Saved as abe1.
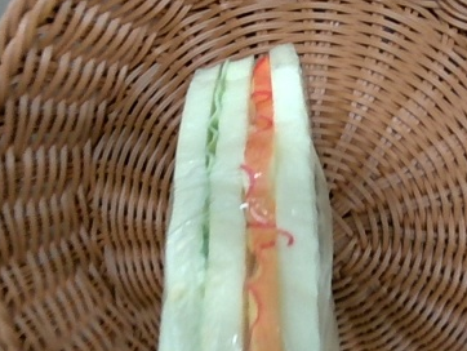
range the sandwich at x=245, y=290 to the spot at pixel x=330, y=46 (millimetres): 125
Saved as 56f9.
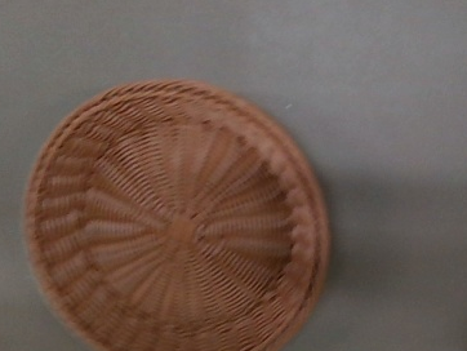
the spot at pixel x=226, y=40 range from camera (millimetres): 498
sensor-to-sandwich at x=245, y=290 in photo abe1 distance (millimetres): 150
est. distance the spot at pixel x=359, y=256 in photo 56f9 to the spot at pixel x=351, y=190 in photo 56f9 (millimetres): 70
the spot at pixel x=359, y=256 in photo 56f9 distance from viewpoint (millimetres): 501
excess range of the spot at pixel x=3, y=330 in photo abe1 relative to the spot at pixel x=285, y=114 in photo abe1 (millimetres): 52
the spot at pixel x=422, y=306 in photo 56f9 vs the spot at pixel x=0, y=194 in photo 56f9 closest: spot at pixel x=422, y=306 in photo 56f9
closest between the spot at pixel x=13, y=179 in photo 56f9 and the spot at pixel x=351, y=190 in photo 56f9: spot at pixel x=351, y=190 in photo 56f9
